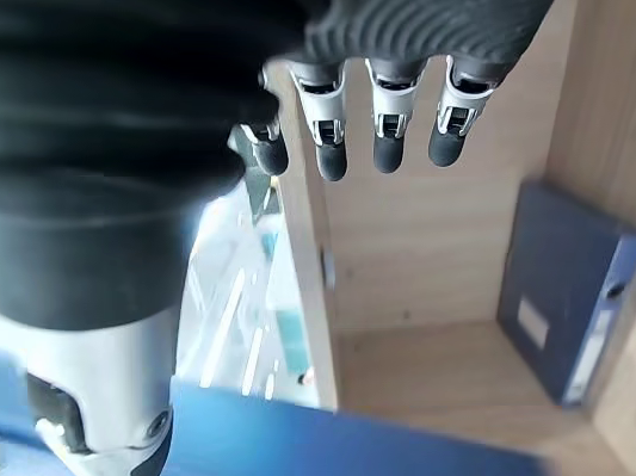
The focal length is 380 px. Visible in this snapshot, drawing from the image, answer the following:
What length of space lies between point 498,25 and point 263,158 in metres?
0.119

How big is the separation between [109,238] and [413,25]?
6.9 centimetres

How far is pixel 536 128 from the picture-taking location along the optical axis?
584 mm

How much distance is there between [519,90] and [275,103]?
1.975ft

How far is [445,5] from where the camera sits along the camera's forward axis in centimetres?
7.2

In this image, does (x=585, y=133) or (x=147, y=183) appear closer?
(x=147, y=183)

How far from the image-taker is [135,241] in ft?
0.212

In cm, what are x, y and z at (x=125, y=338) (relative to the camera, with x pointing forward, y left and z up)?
(8.2, 4.3, -2.2)

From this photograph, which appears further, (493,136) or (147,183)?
(493,136)

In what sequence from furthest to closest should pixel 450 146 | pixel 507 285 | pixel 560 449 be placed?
pixel 507 285
pixel 560 449
pixel 450 146

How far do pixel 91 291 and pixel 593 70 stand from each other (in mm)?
621

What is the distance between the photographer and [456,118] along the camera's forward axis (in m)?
0.161

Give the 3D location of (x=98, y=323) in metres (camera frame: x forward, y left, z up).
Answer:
(0.076, 0.045, -0.018)

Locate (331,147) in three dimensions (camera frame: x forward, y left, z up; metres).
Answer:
(0.196, -0.006, 0.047)

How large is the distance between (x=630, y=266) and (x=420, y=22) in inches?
19.73

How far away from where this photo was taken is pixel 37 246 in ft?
0.193

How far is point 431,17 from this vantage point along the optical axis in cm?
7.5

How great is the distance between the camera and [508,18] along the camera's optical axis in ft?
0.254

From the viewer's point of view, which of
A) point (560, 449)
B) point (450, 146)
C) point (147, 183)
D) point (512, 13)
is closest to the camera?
point (147, 183)

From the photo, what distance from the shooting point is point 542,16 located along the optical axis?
8.1 centimetres

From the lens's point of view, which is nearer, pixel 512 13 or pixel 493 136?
pixel 512 13

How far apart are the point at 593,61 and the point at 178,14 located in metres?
0.612

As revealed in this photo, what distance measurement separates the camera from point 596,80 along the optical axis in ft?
1.609
